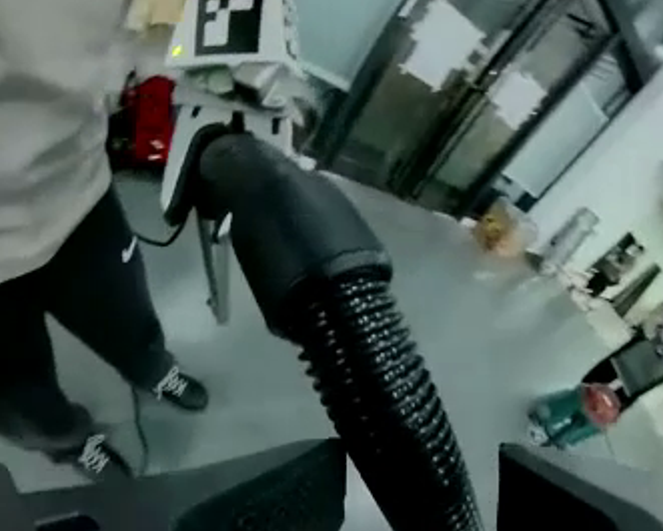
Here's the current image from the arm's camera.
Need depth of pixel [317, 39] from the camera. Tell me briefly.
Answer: Somewhere near 5.9 feet.
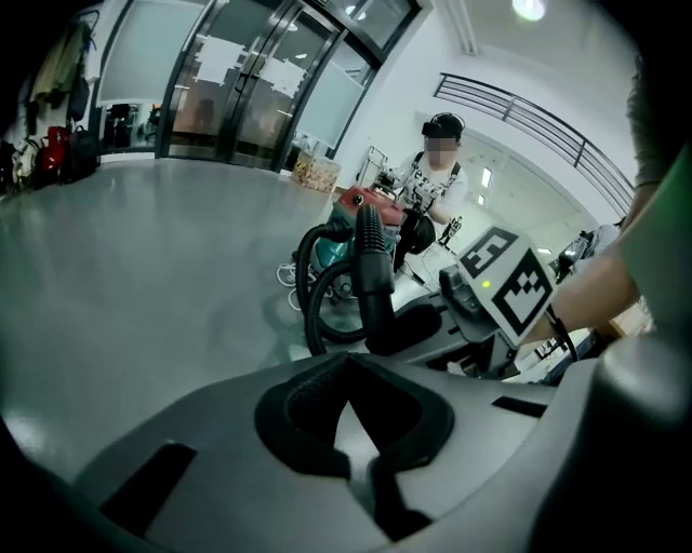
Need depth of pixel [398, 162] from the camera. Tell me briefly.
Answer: Somewhere near 11.1 feet.
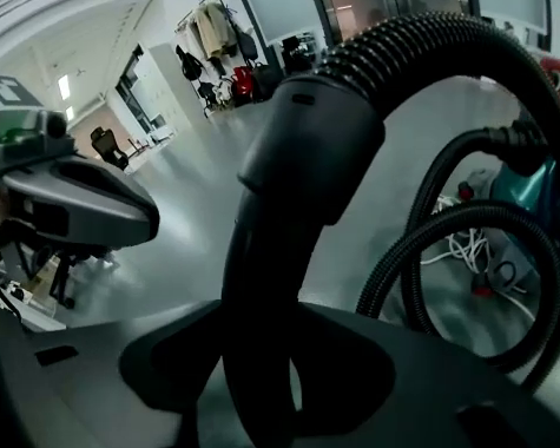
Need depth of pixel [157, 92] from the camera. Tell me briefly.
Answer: Somewhere near 8.1 feet.
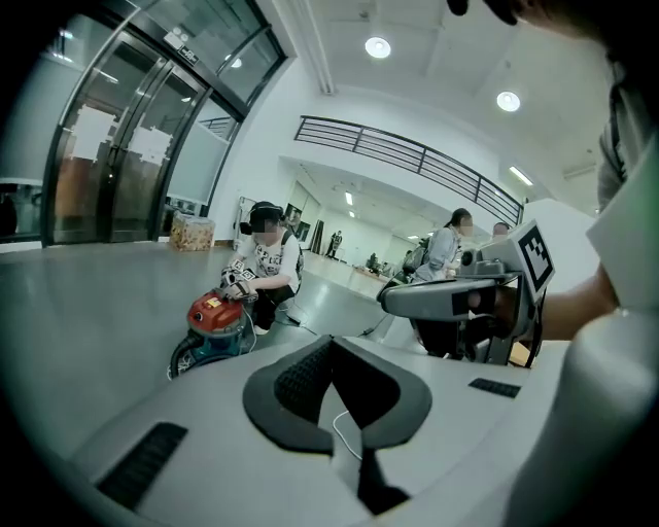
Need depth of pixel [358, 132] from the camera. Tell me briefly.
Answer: Somewhere near 10.2 feet.
